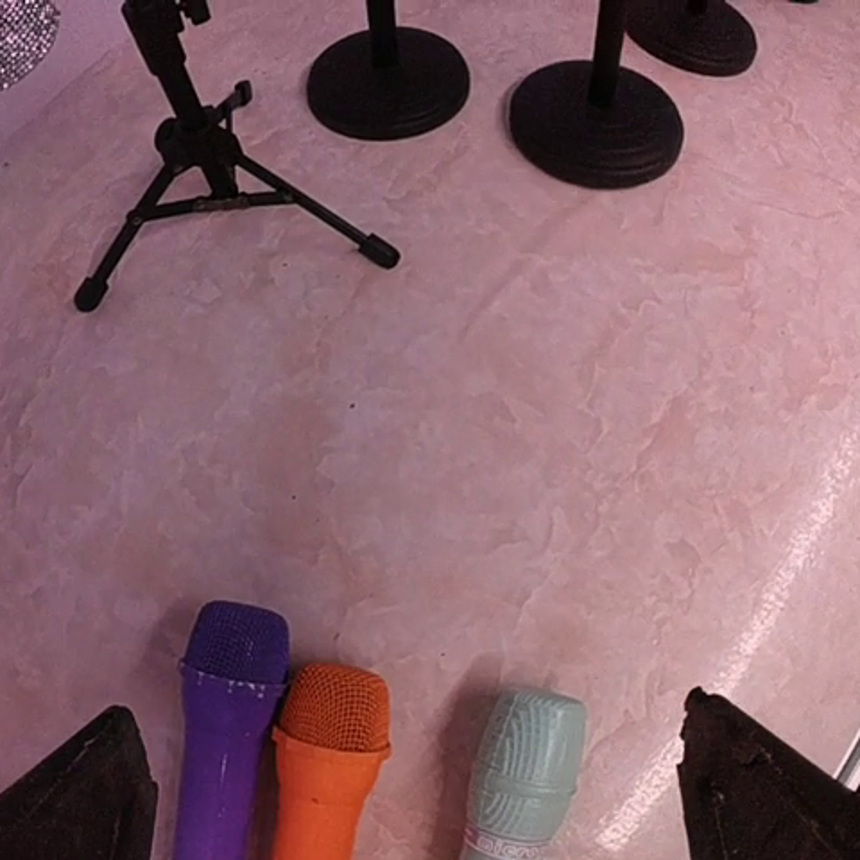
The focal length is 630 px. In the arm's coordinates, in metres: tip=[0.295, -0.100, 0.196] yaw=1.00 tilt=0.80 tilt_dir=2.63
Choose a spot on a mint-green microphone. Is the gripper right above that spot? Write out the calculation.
Mint-green microphone: pixel (525, 769)
Spot straight below the gripper: (439, 682)
Offset right in the picture ≈ 0.034 m
Offset up in the picture ≈ -0.035 m
Picture right, in the arm's axes = (cos(yaw), sin(yaw)) = (cos(1.00), sin(1.00)) = (0.540, 0.841)
Picture up, in the arm's axes = (-sin(yaw), cos(yaw)) = (-0.841, 0.540)
Move = offset right × picture right + offset up × picture up = 0.034 × (0.540, 0.841) + (-0.035) × (-0.841, 0.540) = (0.048, 0.010) m
Goal = tip + move = (0.295, -0.100) + (0.048, 0.010) = (0.343, -0.090) m
Distance to move = √(0.048² + 0.010²) = 0.049 m
Lined up (within 0.02 m)? 0.049 ≥ 0.02, so no
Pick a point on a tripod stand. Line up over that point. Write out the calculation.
Tripod stand: pixel (196, 138)
Spot straight below the gripper: (439, 682)
Offset right in the picture ≈ -0.111 m
Offset up in the picture ≈ 0.253 m
Picture right, in the arm's axes = (cos(yaw), sin(yaw)) = (cos(1.00), sin(1.00)) = (0.540, 0.841)
Picture up, in the arm's axes = (-sin(yaw), cos(yaw)) = (-0.841, 0.540)
Move = offset right × picture right + offset up × picture up = -0.111 × (0.540, 0.841) + 0.253 × (-0.841, 0.540) = (-0.273, 0.043) m
Goal = tip + move = (0.295, -0.100) + (-0.273, 0.043) = (0.022, -0.057) m
Distance to move = √((-0.273)² + 0.043²) = 0.276 m
Lined up before moving (within 0.02 m)? 0.276 ≥ 0.02, so no
